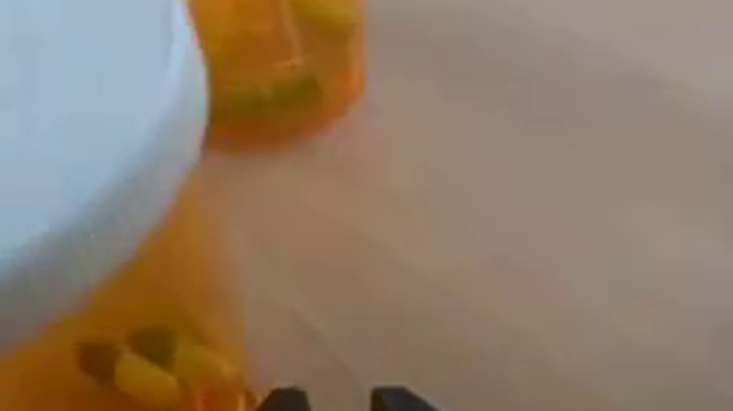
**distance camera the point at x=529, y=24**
16.2 centimetres.

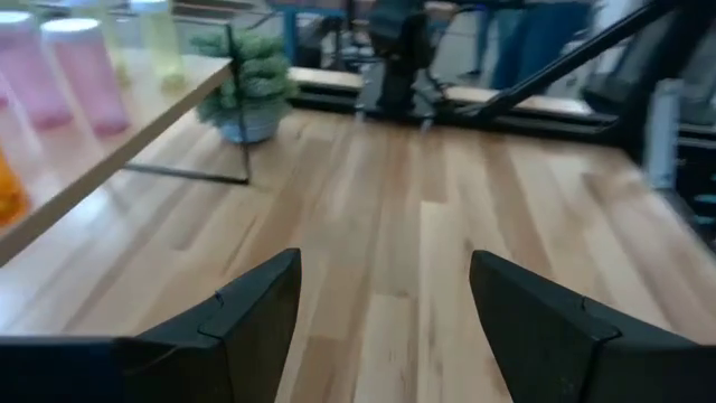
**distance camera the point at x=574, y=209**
44.3 centimetres.

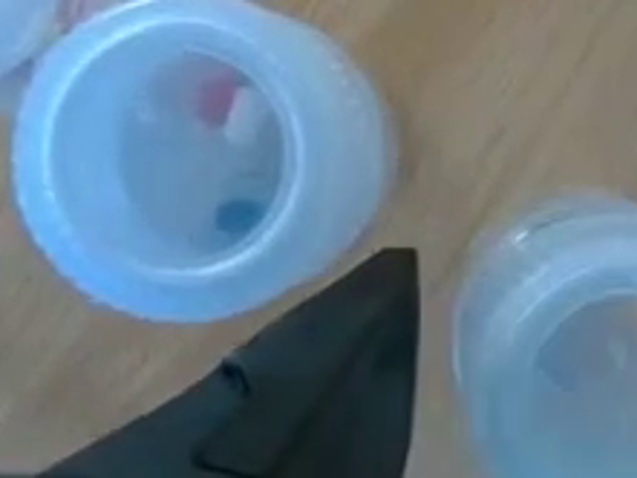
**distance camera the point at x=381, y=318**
8.7 centimetres.

